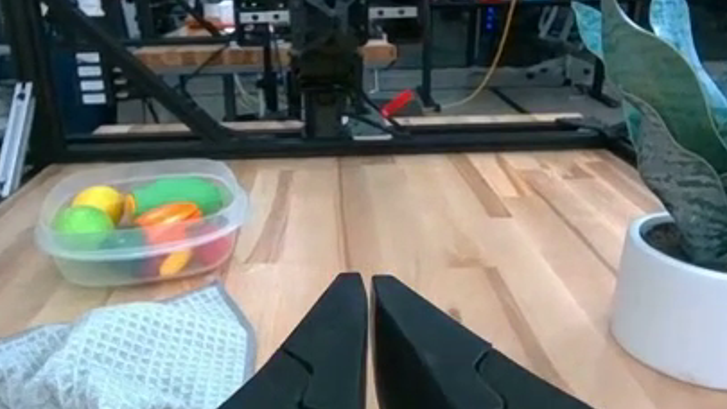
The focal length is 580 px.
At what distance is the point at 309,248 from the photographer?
0.52 metres

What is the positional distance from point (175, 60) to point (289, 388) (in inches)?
70.11

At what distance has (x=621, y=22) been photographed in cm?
30.5

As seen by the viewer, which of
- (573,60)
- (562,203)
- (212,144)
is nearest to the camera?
(562,203)

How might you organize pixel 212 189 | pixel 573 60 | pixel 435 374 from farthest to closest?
pixel 573 60, pixel 212 189, pixel 435 374

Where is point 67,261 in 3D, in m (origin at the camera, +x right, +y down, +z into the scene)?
(-0.222, 0.042, 0.425)

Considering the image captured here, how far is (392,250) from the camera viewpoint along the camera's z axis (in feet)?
1.68

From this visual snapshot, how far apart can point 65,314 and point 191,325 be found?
0.386 feet

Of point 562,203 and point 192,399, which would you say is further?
point 562,203

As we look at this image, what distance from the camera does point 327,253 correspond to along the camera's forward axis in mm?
508

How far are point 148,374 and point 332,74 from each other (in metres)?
0.48

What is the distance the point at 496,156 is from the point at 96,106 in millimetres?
1462

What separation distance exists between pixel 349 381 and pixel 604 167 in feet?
2.33

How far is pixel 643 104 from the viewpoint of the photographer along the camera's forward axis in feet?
1.06

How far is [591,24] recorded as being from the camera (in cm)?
35.3

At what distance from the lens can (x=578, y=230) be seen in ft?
1.81

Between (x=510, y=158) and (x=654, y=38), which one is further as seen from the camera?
(x=510, y=158)

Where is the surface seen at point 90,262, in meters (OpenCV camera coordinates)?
(-0.203, 0.043, 0.423)

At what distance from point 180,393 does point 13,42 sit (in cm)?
55.0

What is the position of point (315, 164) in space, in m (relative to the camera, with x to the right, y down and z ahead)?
(-0.061, -0.050, 0.721)

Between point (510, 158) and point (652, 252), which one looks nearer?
point (652, 252)

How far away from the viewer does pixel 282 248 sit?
1.690 feet

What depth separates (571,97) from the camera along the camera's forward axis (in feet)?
15.17
